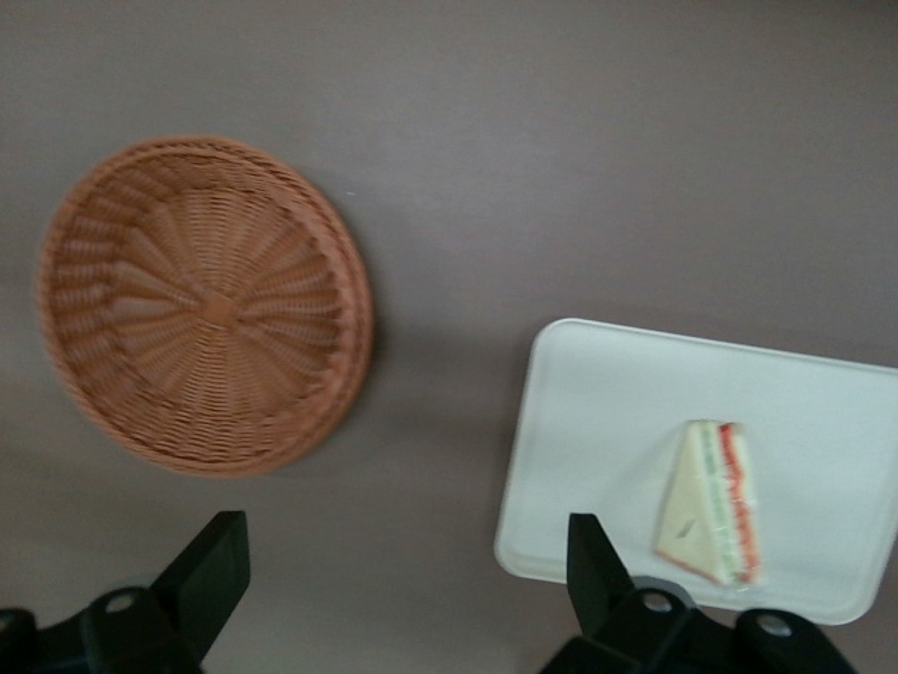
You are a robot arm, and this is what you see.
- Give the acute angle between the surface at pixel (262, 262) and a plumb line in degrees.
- about 89 degrees
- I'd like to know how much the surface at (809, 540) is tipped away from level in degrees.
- about 0 degrees
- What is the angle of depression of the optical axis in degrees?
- about 79 degrees
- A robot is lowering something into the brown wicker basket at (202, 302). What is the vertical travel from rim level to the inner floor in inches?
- about 2 in
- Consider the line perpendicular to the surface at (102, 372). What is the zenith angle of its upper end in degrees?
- about 58 degrees
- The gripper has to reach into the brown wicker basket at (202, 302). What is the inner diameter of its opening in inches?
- about 11 in
